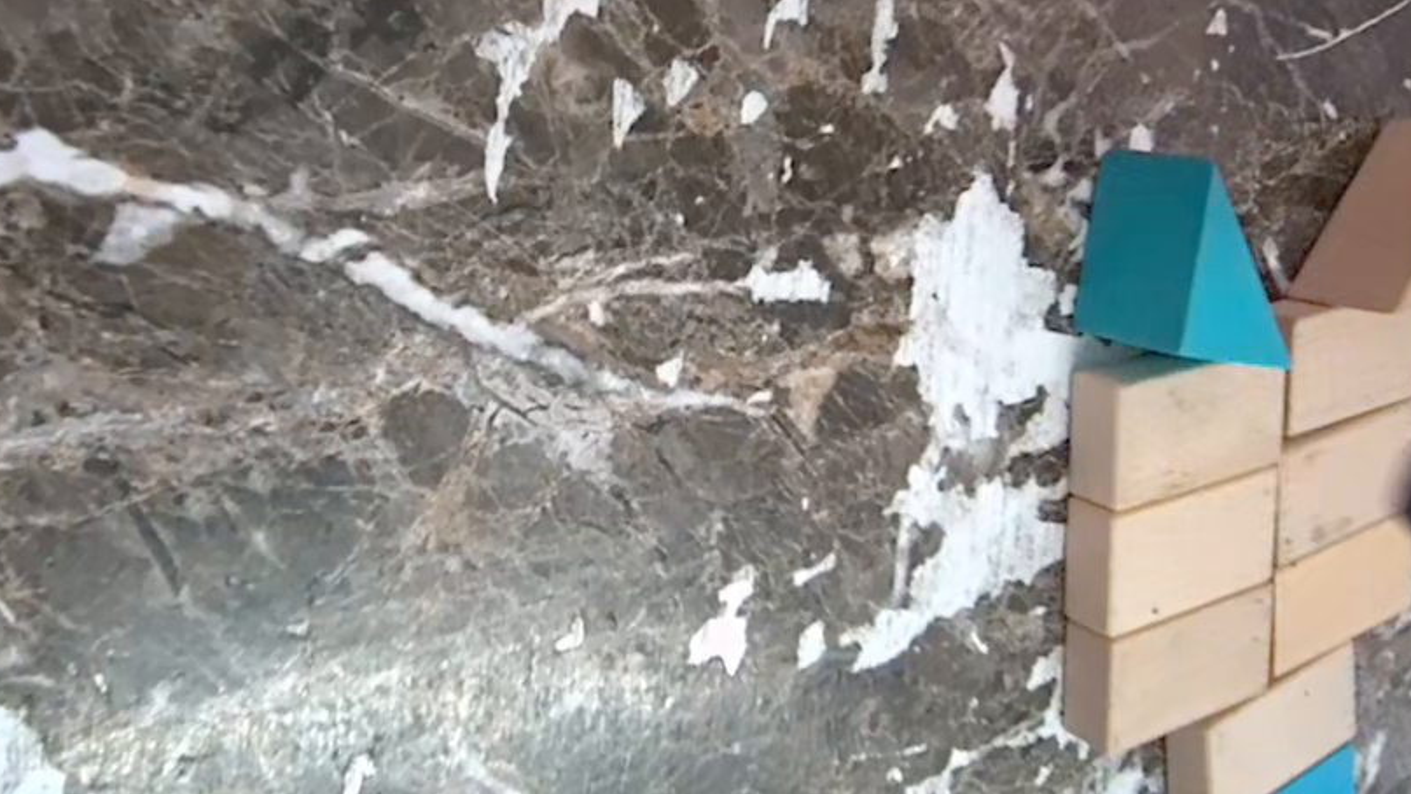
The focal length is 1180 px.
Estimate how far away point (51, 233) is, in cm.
18.1
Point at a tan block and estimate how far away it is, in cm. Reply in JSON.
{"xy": [1149, 564], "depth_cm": 28.2}
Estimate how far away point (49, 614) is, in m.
0.188
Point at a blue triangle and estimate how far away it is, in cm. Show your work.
Position in the image: (1172, 294)
Edges: (1179, 355), (1206, 161)
Span in the image = sqrt((1206 - 1179)^2 + (355 - 161)^2) = 196 px
True span: about 4.1 cm
Distance = focal length * true span / span in the image = 1180 * 4.1 / 196 = 24.7 cm
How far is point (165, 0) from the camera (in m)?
0.184
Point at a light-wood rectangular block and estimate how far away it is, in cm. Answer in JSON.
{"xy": [1231, 761], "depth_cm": 30.7}
